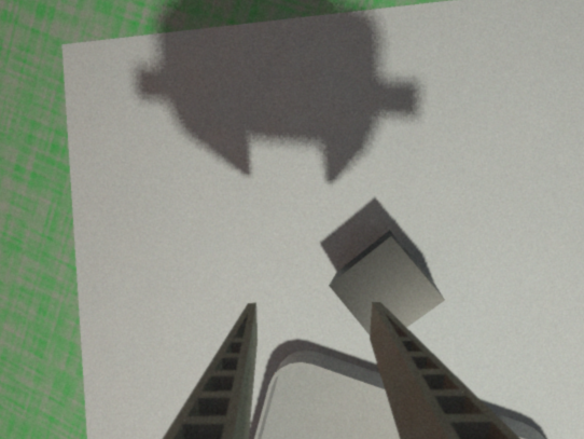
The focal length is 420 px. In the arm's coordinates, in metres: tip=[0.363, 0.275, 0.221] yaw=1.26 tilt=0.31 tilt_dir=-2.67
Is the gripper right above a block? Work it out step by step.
Block: pixel (386, 283)
Spot straight below the gripper: (344, 264)
Offset right in the picture ~ 0.027 m
Offset up in the picture ~ -0.003 m
Picture right, in the arm's axes = (cos(yaw), sin(yaw)) = (cos(1.26), sin(1.26)) = (0.306, 0.952)
Picture up, in the arm's axes = (-sin(yaw), cos(yaw)) = (-0.952, 0.306)
Move = offset right * picture right + offset up * picture up = 0.027 * (0.306, 0.952) + (-0.003) * (-0.952, 0.306) = (0.011, 0.025) m
Goal = tip + move = (0.363, 0.275) + (0.011, 0.025) = (0.374, 0.300) m
Length of the move = sqrt(0.011**2 + 0.025**2) = 0.027 m
Lined up (within 0.02 m)? 0.027 >= 0.02, so no
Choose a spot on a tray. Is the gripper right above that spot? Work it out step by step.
Tray: pixel (338, 436)
Spot straight below the gripper: (344, 264)
Offset right in the picture ~ -0.004 m
Offset up in the picture ~ -0.120 m
Picture right, in the arm's axes = (cos(yaw), sin(yaw)) = (cos(1.26), sin(1.26)) = (0.306, 0.952)
Picture up, in the arm's axes = (-sin(yaw), cos(yaw)) = (-0.952, 0.306)
Move = offset right * picture right + offset up * picture up = -0.004 * (0.306, 0.952) + (-0.120) * (-0.952, 0.306) = (0.113, -0.041) m
Goal = tip + move = (0.363, 0.275) + (0.113, -0.041) = (0.476, 0.234) m
Length of the move = sqrt(0.113**2 + (-0.041)**2) = 0.120 m
Lined up (within 0.02 m)? 0.120 >= 0.02, so no
